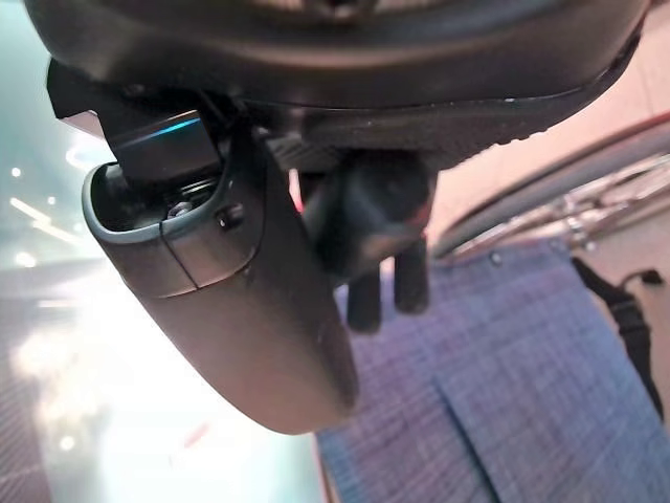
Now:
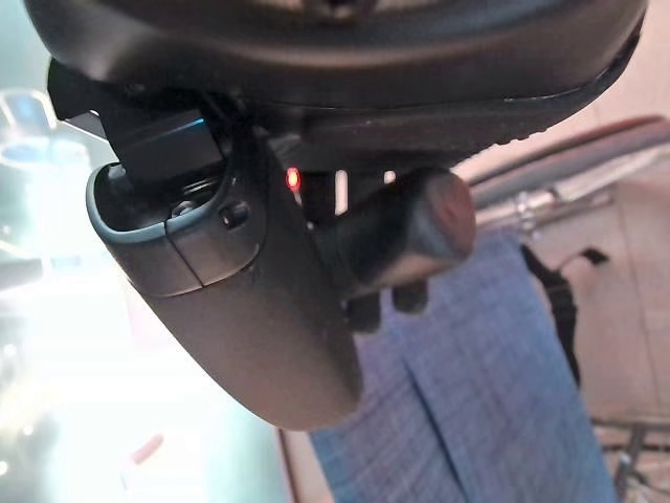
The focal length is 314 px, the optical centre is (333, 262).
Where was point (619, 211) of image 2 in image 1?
out of view
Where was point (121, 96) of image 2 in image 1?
on the gripper
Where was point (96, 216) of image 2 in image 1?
on the gripper
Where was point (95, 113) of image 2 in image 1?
on the gripper
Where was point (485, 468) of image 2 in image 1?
out of view
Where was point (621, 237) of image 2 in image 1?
out of view
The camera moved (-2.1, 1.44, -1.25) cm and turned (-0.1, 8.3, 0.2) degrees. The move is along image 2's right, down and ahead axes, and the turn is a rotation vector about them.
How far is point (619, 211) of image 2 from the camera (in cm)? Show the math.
Same point in image 1: out of view, so can't triangulate
Depth ~ 60.0 cm
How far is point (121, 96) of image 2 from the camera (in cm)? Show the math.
Same point in image 1: it moves with the camera, so can't triangulate
Depth ~ 4.8 cm
